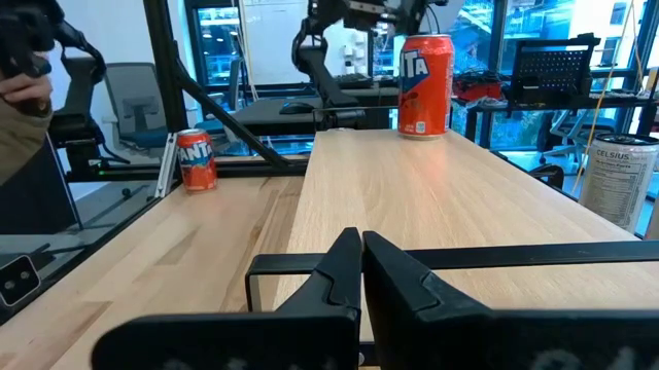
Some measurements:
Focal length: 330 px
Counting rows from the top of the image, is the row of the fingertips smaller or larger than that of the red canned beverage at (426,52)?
larger

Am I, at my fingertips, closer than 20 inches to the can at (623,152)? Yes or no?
yes

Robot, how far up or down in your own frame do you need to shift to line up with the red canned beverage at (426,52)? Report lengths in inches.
up 2.6

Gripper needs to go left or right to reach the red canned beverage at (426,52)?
right

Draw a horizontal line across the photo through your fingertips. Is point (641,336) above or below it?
below

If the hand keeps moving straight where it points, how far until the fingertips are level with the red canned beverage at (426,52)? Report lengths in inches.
12.5

